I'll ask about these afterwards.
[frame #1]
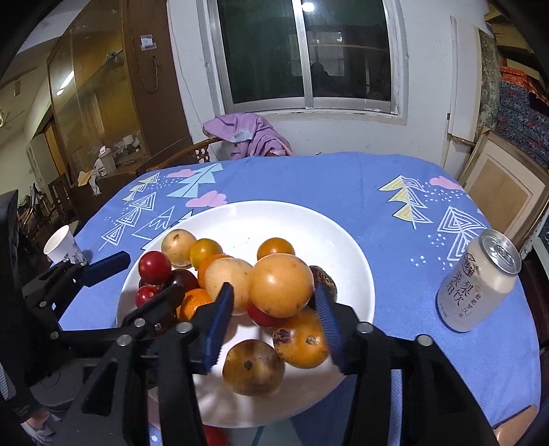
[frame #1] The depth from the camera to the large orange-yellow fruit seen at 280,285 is 0.109 m.
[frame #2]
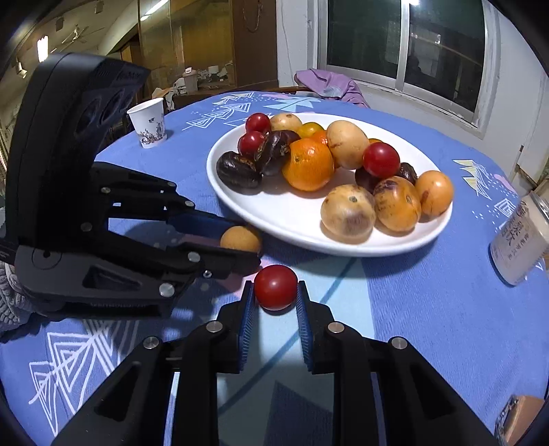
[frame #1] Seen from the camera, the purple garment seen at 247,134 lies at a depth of 0.908 m.
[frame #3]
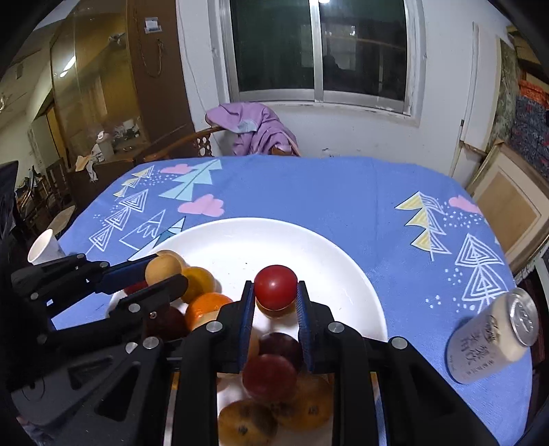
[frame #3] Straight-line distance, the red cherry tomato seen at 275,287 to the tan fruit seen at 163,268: 0.096 m.
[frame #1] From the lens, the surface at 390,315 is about 0.172 m away.
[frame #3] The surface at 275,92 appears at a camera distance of 1.083 m.
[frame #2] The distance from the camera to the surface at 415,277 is 0.138 m.
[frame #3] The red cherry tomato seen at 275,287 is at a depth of 0.116 m.
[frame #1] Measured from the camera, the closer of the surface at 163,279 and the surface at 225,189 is the surface at 163,279.
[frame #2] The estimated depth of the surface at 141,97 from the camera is 1.278 m.
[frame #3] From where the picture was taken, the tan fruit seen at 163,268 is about 0.151 m away.
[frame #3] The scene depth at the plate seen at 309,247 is 0.212 m.
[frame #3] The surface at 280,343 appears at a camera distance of 0.117 m.
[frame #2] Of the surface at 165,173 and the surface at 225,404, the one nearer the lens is the surface at 225,404.
